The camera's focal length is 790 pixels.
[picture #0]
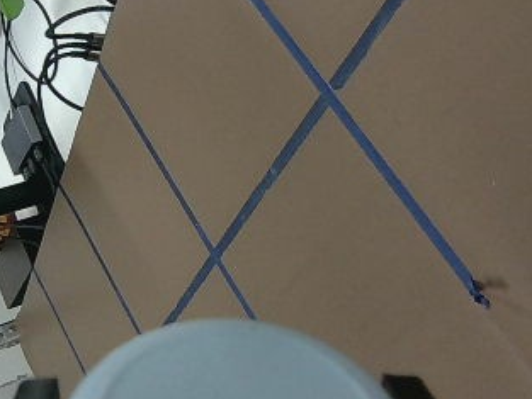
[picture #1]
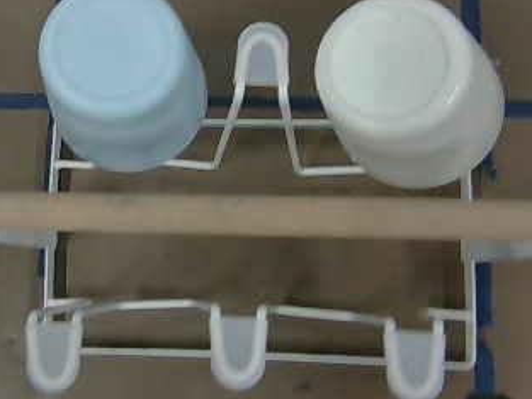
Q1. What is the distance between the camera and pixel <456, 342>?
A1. 44.5 cm

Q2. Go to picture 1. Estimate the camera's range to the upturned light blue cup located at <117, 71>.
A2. 29.6 cm

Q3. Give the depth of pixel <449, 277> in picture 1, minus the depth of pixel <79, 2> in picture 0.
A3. -50.1 cm

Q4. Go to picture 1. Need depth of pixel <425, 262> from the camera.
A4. 44.8 cm

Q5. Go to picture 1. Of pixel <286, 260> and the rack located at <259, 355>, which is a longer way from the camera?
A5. pixel <286, 260>

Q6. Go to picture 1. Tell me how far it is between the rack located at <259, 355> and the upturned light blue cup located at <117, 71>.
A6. 11.7 cm

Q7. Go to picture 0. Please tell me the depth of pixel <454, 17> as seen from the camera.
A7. 44.4 cm

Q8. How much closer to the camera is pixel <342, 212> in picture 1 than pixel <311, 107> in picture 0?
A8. 28.5 cm

